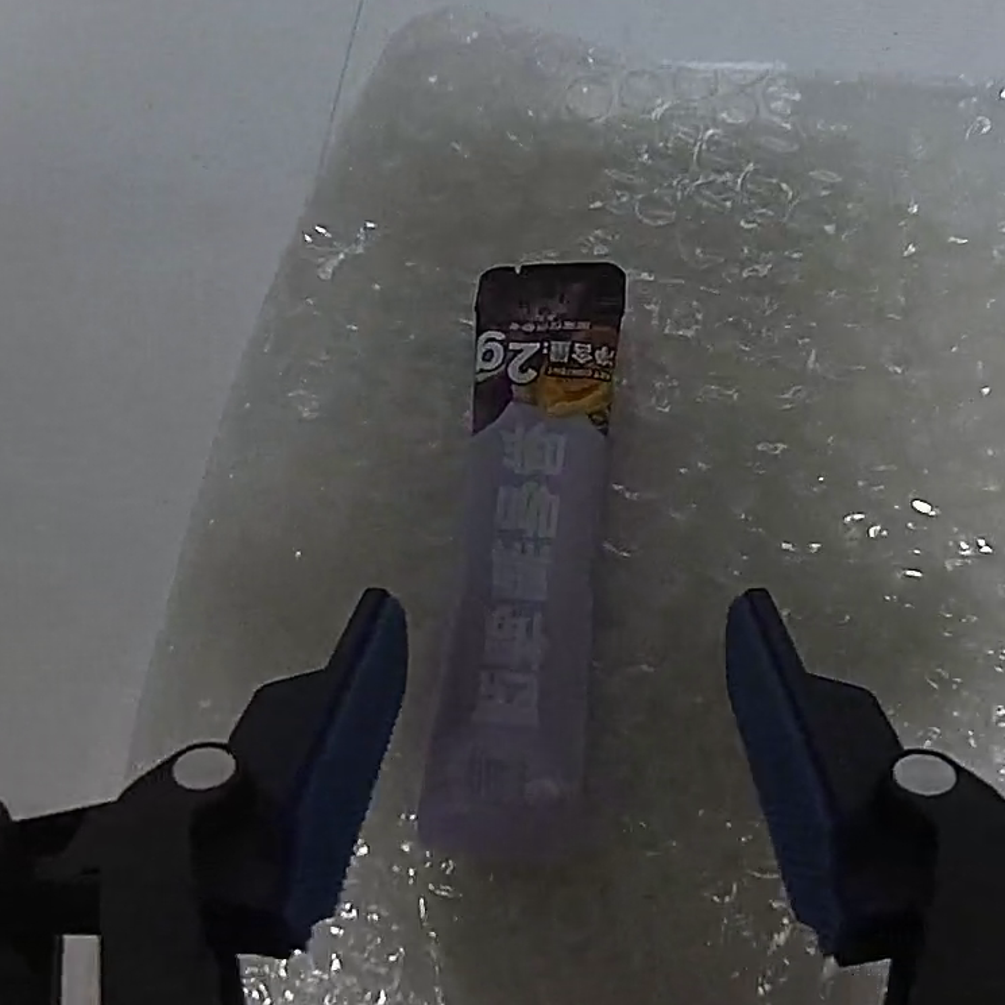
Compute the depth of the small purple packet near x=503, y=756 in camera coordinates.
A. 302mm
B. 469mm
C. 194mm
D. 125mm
D. 125mm
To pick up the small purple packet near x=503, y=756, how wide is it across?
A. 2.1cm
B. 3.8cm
A. 2.1cm
